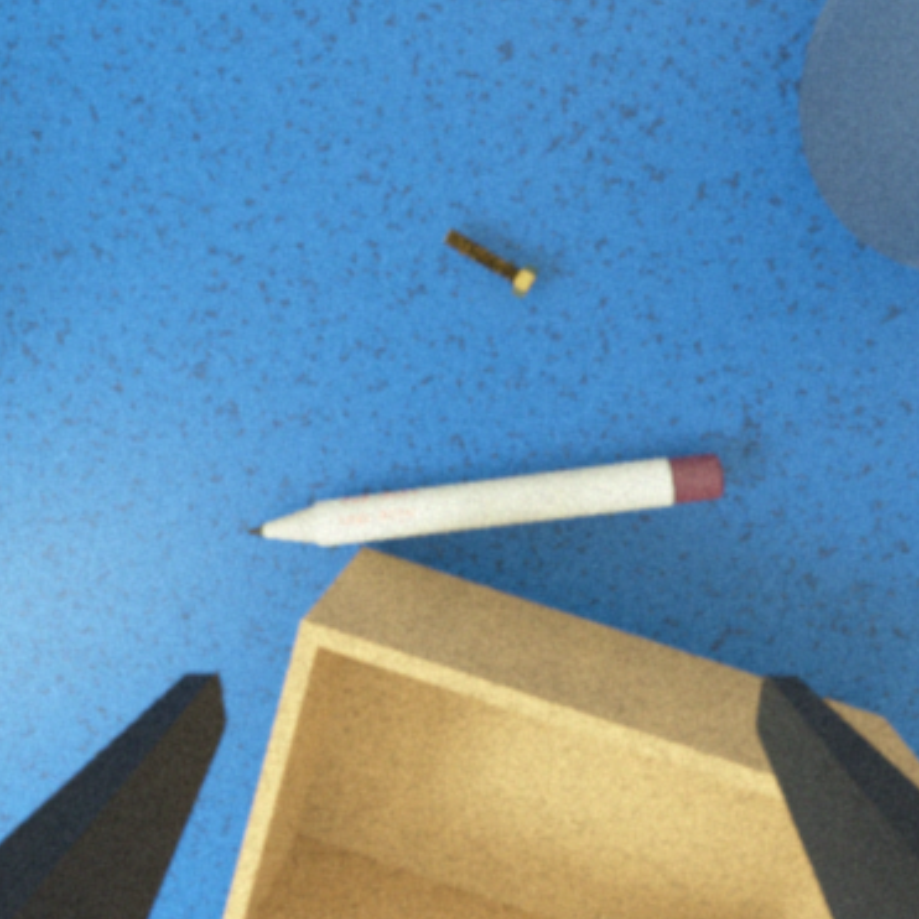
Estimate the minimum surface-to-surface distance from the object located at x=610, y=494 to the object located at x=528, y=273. roughly 1.9 in
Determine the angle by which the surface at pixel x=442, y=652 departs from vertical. roughly 1°
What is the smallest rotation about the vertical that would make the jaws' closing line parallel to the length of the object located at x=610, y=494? roughly 9°
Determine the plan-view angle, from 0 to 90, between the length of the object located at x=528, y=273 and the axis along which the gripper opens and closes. roughly 30°
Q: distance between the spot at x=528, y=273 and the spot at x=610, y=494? roughly 2.5 in
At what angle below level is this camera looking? roughly 76°
